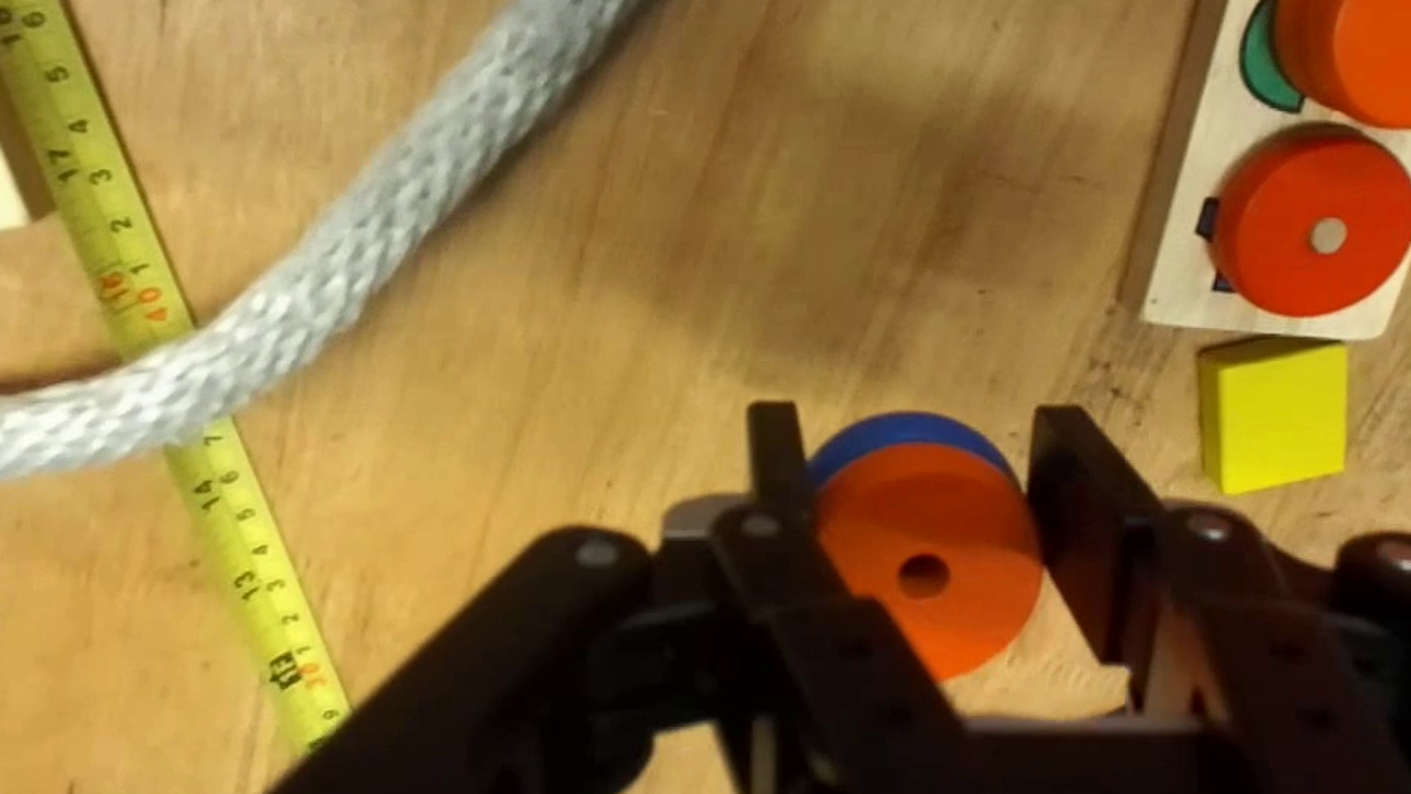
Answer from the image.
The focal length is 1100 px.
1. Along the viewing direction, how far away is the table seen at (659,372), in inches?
9.5 in.
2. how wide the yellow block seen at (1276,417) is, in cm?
That'd be about 3.1 cm.
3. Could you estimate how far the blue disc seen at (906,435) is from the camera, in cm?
It's 16.9 cm away.
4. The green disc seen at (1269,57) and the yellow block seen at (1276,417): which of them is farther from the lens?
The yellow block lies farther out.
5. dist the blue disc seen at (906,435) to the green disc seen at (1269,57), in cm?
That's roughly 10.8 cm.
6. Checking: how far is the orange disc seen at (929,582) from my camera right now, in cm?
Somewhere near 16.5 cm.
